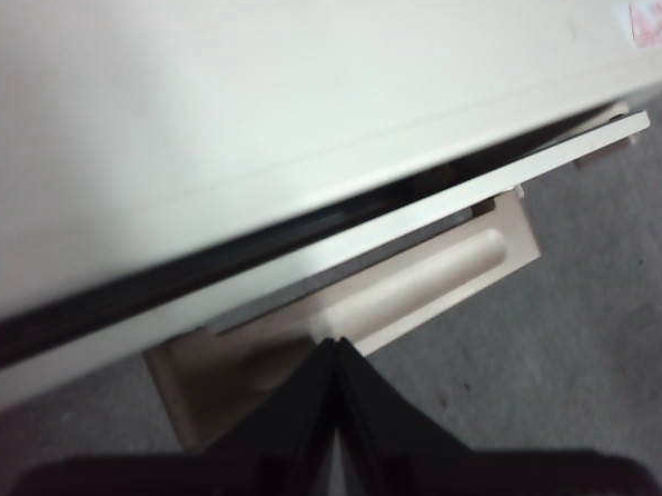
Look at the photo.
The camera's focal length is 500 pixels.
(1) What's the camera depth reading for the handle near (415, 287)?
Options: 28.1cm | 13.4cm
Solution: 13.4cm
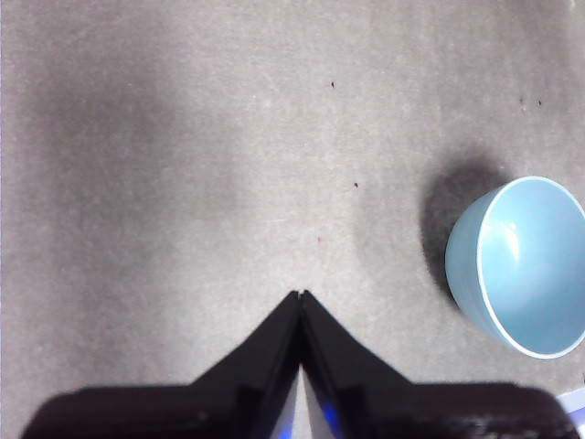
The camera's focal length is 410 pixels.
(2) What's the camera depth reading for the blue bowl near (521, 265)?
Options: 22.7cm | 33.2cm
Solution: 33.2cm
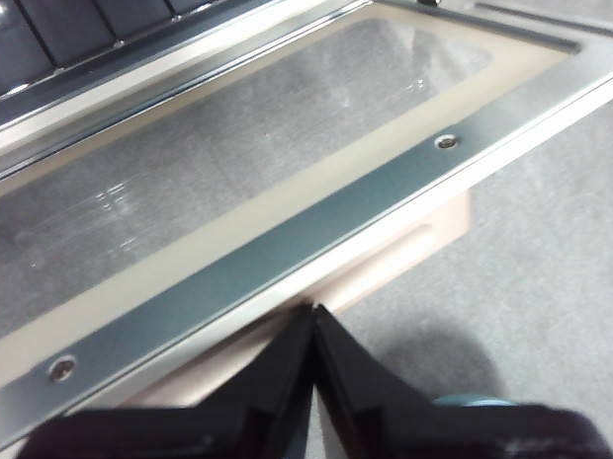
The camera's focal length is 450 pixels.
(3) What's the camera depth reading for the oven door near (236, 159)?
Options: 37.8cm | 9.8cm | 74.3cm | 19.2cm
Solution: 19.2cm
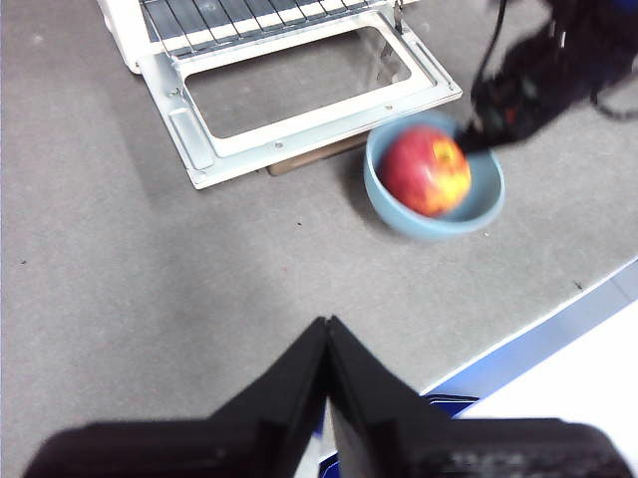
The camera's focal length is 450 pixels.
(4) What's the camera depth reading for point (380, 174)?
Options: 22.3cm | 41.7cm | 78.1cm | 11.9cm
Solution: 41.7cm
